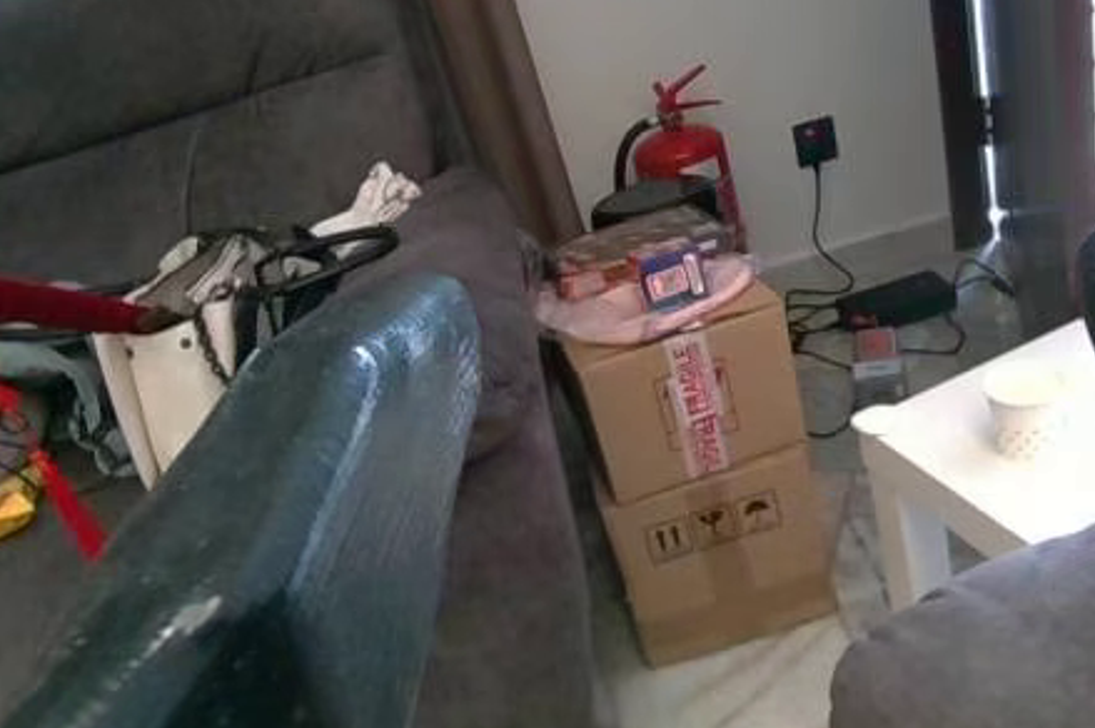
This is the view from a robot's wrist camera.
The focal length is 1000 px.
[request] Does the cardboard box at (722, 557) measure wider than 54 centimetres?
[reply] Nope.
[request] Which horizontal direction must the cardboard box at (722, 557) itself travel to be centred in the picture?
[reply] Left.
